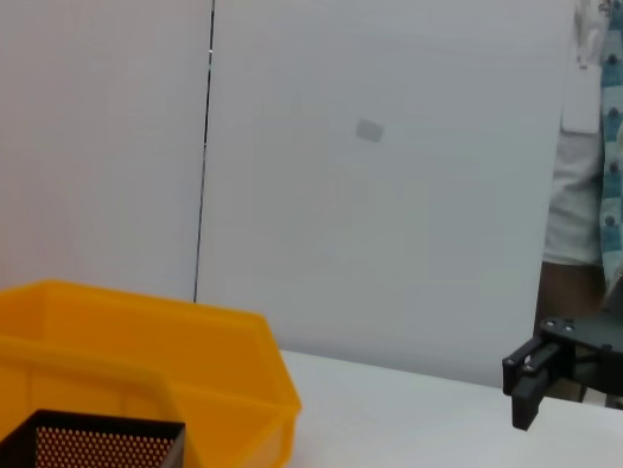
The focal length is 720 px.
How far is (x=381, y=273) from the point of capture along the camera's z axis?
0.820 meters

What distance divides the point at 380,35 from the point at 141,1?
25.1cm

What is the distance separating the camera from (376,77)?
793 mm

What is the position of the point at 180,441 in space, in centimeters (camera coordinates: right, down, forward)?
(-5.9, 9.4, 32.9)

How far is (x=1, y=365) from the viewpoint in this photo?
41.5 cm

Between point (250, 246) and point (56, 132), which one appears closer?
point (56, 132)

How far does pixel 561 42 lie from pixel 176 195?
443mm

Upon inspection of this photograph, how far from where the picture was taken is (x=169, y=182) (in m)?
0.798

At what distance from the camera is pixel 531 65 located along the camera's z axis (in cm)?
75.8

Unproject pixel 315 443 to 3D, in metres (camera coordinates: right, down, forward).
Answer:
(0.003, 0.173, 0.597)

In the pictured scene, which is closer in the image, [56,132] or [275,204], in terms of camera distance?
[56,132]

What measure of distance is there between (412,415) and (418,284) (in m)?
0.179

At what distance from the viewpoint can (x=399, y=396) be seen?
722mm

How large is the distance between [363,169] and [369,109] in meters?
0.066

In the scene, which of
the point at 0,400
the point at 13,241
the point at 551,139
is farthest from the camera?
the point at 551,139

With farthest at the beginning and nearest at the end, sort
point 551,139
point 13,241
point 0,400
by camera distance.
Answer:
point 551,139 > point 13,241 > point 0,400

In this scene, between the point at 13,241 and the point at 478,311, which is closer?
the point at 13,241

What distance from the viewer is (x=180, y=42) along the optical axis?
79.2 centimetres

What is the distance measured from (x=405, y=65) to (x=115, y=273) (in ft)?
1.226

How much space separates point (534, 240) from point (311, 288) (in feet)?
0.834

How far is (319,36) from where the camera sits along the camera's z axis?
0.801 metres

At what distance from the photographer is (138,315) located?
1.739ft

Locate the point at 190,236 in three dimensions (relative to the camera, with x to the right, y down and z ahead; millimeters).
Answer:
(-143, 4, 857)
